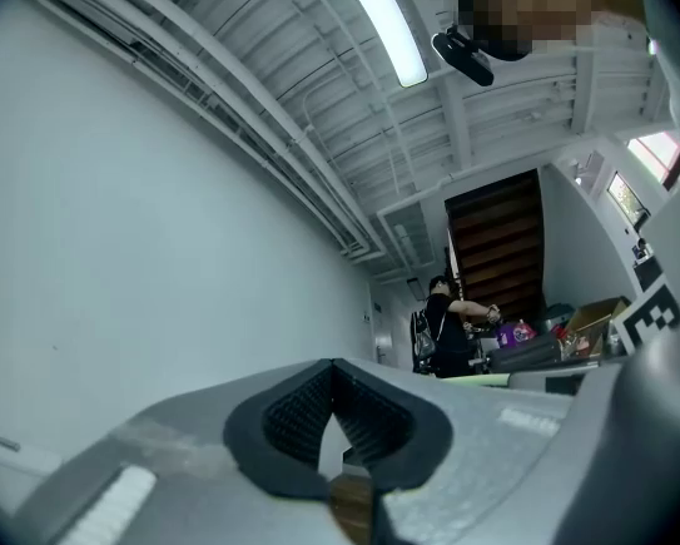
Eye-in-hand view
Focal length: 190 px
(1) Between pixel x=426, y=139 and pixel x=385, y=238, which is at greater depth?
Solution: Pixel x=385, y=238 is deeper.
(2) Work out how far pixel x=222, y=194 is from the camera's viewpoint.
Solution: Its depth is about 1.00 m.
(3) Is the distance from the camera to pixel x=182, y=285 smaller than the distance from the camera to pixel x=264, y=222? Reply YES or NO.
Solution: YES.
